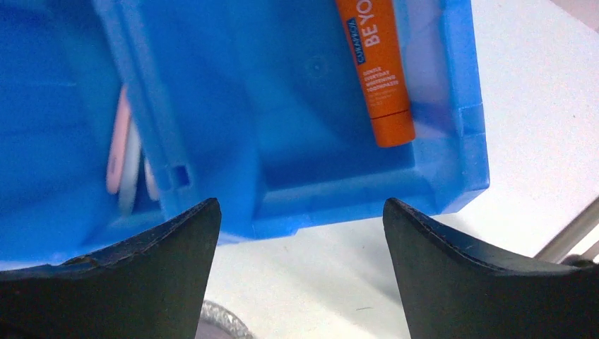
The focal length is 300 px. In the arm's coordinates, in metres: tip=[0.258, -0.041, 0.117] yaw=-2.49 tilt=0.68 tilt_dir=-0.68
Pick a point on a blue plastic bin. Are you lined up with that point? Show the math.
Blue plastic bin: pixel (234, 67)
Spot straight below the gripper: (325, 162)
Error right in the image ≈ -0.072 m
Error up in the image ≈ 0.077 m
Image right, in the arm's axes = (cos(yaw), sin(yaw)) = (cos(-2.49), sin(-2.49)) = (-0.795, -0.606)
Image up, in the arm's axes = (-sin(yaw), cos(yaw)) = (0.606, -0.795)
Move = error right * image right + error up * image up = -0.072 * (-0.795, -0.606) + 0.077 * (0.606, -0.795) = (0.104, -0.018) m
Target = tip + move = (0.258, -0.041) + (0.104, -0.018) = (0.362, -0.059) m
Length of the move = sqrt(0.104^2 + (-0.018)^2) = 0.106 m
Lined up (within 0.02 m)? 0.106 >= 0.02, so no
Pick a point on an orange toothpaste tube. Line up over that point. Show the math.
Orange toothpaste tube: pixel (366, 14)
Spot straight below the gripper: (325, 162)
Error right in the image ≈ 0.029 m
Error up in the image ≈ 0.107 m
Image right, in the arm's axes = (cos(yaw), sin(yaw)) = (cos(-2.49), sin(-2.49)) = (-0.795, -0.606)
Image up, in the arm's axes = (-sin(yaw), cos(yaw)) = (0.606, -0.795)
Move = error right * image right + error up * image up = 0.029 * (-0.795, -0.606) + 0.107 * (0.606, -0.795) = (0.042, -0.103) m
Target = tip + move = (0.258, -0.041) + (0.042, -0.103) = (0.300, -0.144) m
Length of the move = sqrt(0.042^2 + (-0.103)^2) = 0.111 m
Lined up to begin with (within 0.02 m)? 0.111 >= 0.02, so no
